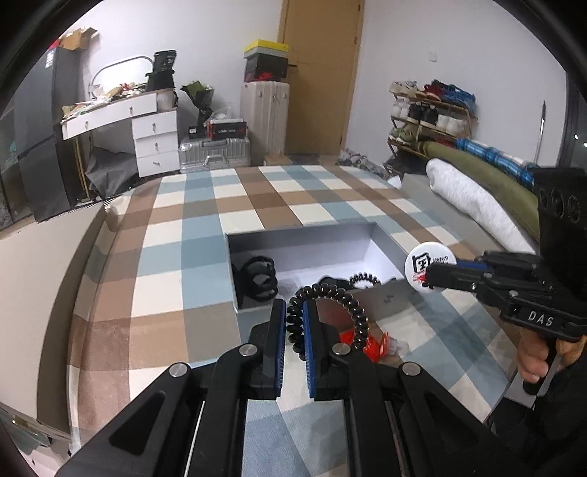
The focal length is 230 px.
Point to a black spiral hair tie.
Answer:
[330,294]

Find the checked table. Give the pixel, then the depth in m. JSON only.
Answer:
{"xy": [176, 235], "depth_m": 0.308}

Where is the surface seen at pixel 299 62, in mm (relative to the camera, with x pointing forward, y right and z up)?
(1603, 62, 1799)

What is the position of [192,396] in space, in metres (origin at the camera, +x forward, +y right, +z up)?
(0.061, -0.035, -0.051)

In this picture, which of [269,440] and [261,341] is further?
[269,440]

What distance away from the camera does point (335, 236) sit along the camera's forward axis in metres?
0.260

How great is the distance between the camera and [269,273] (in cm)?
21.0

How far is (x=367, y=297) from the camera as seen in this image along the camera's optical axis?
183mm

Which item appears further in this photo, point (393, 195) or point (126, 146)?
point (126, 146)

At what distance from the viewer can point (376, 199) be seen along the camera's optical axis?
491mm

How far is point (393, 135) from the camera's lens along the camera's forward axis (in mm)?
1454

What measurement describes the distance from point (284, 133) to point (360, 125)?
3.260 ft

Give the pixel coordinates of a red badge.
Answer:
(371, 341)

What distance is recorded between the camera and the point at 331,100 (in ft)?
6.481

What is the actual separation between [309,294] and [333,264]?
0.531ft

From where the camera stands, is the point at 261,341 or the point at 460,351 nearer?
the point at 261,341

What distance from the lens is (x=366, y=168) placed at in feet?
5.921

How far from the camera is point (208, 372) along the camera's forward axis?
0.071 m

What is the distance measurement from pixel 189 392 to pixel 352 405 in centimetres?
5.3

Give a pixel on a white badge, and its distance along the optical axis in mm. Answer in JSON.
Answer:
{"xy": [419, 255], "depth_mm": 148}

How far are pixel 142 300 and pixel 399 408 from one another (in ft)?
0.840
